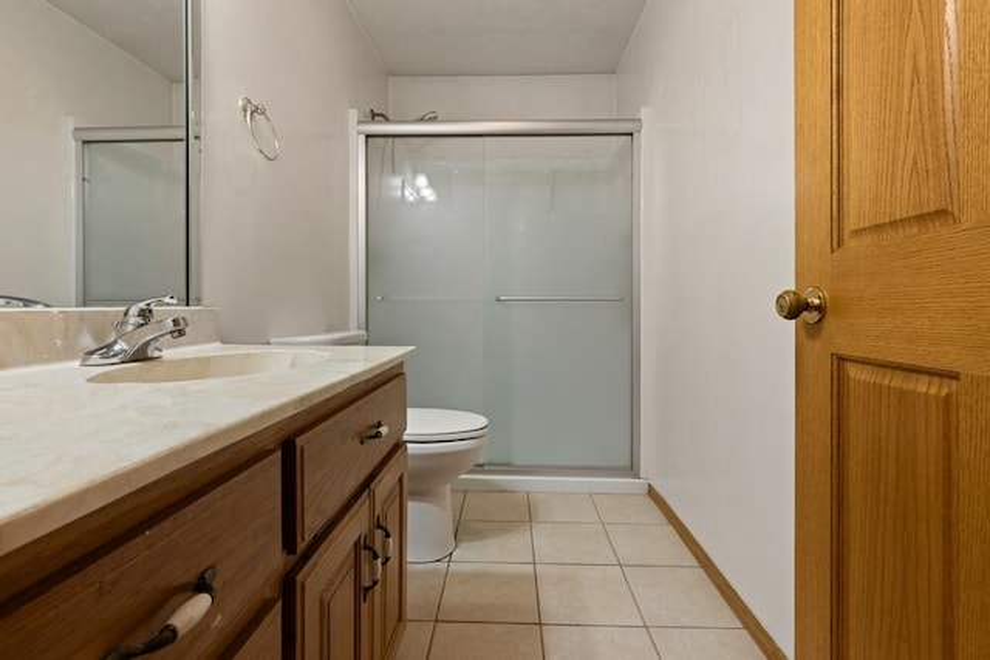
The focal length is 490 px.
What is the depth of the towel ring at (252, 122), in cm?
142.8
